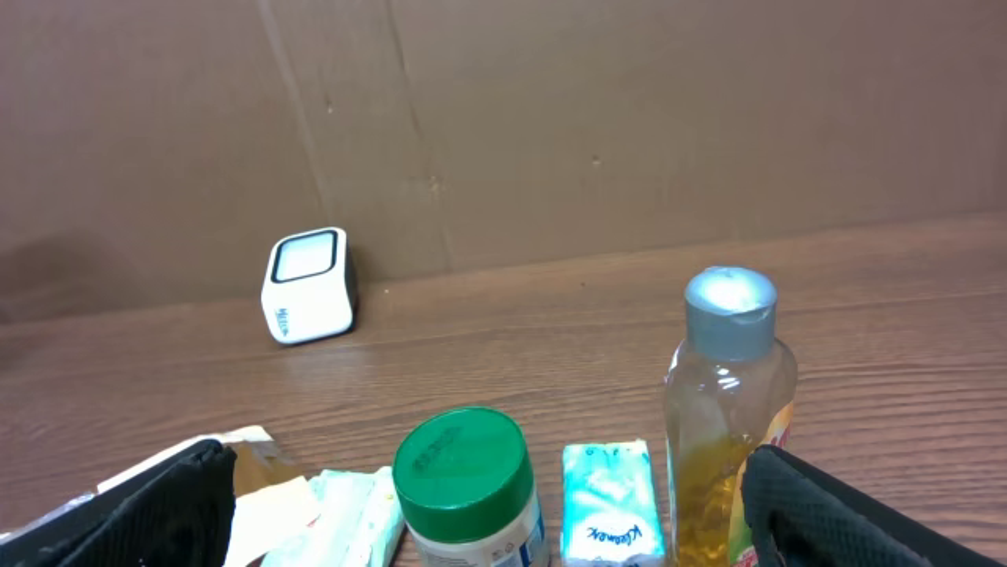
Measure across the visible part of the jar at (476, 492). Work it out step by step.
Physical span ≈ 6.1 cm
Edge pixels: (403, 508), (533, 480)
Apparent span = √((533 - 403)² + (508 - 480)²) = 133 px
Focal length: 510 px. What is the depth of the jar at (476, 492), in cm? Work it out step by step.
Distance from the camera = focal length × physical span / apparent span = 510 × 6.1 / 133 = 23.4 cm
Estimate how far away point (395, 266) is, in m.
0.67
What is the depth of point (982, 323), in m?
0.38
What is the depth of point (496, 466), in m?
0.23
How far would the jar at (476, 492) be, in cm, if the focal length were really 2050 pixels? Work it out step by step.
Distance from the camera = focal length × physical span / apparent span = 2050 × 6.1 / 133 = 94.0 cm
